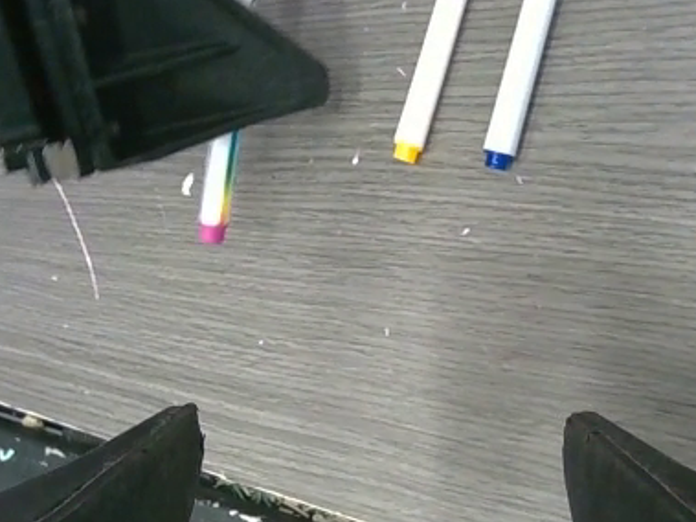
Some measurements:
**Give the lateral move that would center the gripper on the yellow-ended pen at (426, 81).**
1.4 cm right.

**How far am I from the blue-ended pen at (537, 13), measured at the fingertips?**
Around 13.7 cm.

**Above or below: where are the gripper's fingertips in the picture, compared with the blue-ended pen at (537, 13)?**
Below.

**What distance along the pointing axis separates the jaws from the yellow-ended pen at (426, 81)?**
Around 12.9 cm.

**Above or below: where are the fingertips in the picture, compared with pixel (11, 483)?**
Above.

